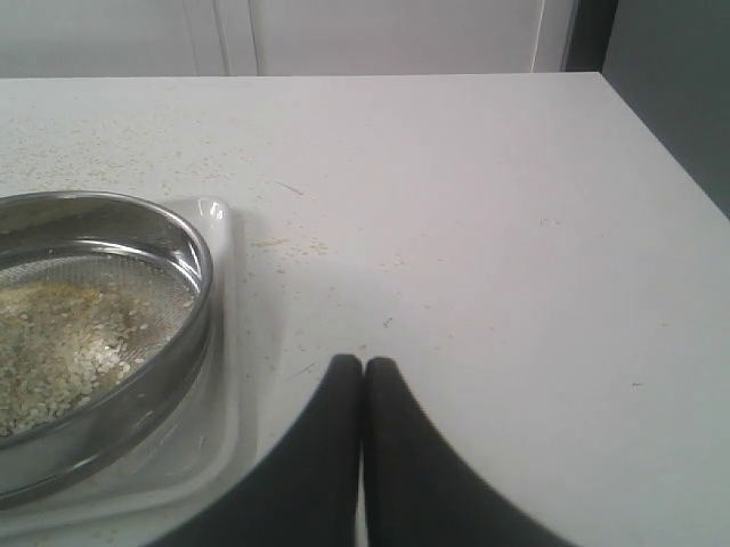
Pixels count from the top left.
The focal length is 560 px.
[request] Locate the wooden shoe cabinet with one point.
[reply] not in the image
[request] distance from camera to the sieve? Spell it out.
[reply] fourteen inches
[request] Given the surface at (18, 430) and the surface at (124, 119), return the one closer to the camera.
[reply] the surface at (18, 430)
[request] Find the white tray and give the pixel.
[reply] (222, 343)
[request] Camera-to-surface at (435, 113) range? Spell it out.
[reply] twenty-four inches
